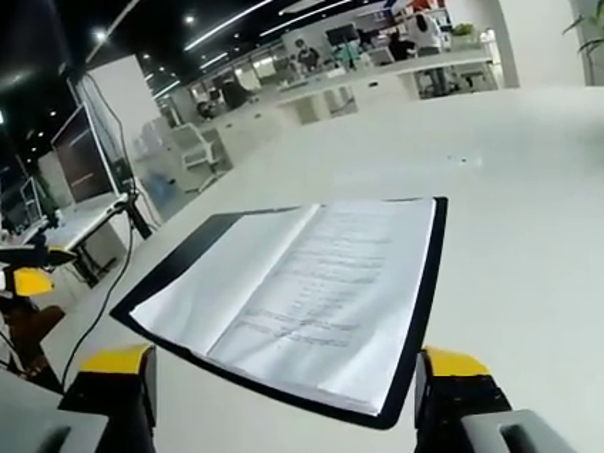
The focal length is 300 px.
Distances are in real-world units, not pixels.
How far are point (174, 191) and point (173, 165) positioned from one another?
17.79 inches

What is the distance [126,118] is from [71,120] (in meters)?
3.995

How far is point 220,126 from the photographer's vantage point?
116.72 inches

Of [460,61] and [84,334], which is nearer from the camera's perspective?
[84,334]

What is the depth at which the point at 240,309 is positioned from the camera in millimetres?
333

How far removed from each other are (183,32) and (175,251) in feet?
16.640

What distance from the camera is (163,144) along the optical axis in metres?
3.483

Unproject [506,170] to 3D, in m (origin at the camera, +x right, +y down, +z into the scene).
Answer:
(0.327, -0.087, 0.394)

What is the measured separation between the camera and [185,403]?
9.56 inches

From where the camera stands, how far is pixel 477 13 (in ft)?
13.966

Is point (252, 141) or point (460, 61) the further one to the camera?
point (252, 141)

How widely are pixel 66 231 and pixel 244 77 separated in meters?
4.892

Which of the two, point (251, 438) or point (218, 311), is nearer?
point (251, 438)

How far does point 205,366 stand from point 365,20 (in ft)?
17.527

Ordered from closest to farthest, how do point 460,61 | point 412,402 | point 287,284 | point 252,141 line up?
point 412,402 < point 287,284 < point 460,61 < point 252,141

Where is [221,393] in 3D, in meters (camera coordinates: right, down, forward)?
(-0.073, 0.159, 0.246)

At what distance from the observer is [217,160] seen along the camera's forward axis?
329.3 cm

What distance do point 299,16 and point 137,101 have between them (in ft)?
10.693

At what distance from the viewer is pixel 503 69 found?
2124 mm

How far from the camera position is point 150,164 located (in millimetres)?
3797

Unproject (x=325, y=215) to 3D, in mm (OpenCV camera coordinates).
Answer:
(35, -16, 450)

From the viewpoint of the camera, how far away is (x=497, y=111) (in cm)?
62.2

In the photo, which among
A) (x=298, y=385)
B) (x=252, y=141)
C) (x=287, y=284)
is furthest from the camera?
(x=252, y=141)
